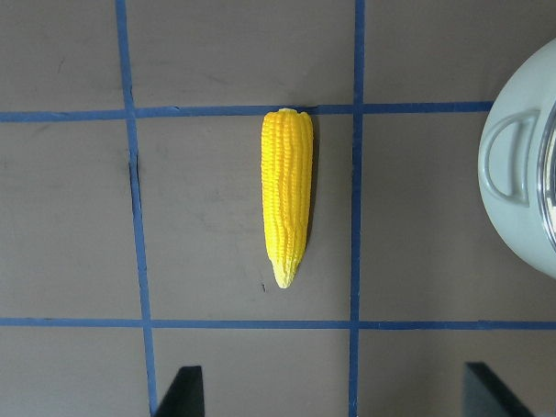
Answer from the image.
What's the hand-relative offset to the corn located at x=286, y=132?
Options: 21 millimeters to the left, then 116 millimeters up, then 253 millimeters forward | 21 millimeters to the left, then 116 millimeters down, then 253 millimeters forward | 21 millimeters to the right, then 116 millimeters down, then 253 millimeters forward | 21 millimeters to the right, then 116 millimeters up, then 253 millimeters forward
-> 21 millimeters to the left, then 116 millimeters up, then 253 millimeters forward
